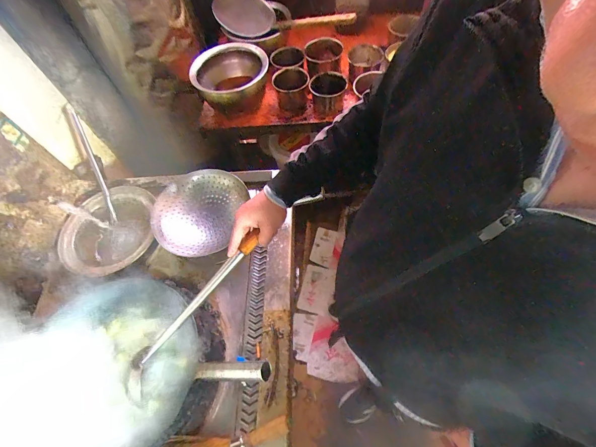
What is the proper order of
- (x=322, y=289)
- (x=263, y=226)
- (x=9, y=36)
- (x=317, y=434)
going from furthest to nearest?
(x=322, y=289) → (x=317, y=434) → (x=9, y=36) → (x=263, y=226)

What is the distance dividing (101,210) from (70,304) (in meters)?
0.36

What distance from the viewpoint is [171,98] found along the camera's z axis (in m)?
1.27

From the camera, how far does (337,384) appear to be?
131.8 centimetres

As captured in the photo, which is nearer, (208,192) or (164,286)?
(164,286)

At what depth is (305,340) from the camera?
143.3 centimetres

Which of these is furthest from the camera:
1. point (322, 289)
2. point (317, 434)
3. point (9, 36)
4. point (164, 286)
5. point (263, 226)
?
point (322, 289)

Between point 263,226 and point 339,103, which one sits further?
point 339,103

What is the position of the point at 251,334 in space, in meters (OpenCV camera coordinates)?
(-0.121, 0.291, 0.783)

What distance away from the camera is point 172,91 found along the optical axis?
1.23 metres

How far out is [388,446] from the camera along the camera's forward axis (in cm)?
124.6

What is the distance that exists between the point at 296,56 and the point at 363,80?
0.998 feet

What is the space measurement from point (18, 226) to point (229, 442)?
2.502 ft

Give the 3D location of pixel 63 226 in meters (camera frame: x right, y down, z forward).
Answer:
(-0.692, 0.008, 0.885)

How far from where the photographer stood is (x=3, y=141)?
30.28 inches

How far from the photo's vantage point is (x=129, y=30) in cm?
101.2

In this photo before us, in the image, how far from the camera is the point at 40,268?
2.721 feet

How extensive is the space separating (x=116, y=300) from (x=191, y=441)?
357mm

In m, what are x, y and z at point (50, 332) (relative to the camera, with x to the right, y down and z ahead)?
(-0.549, 0.242, 0.666)

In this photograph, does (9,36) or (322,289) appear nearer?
(9,36)

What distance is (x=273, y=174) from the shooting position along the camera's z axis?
1003mm

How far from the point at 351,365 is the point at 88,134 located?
143.7 cm

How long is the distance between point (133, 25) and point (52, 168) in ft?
1.76
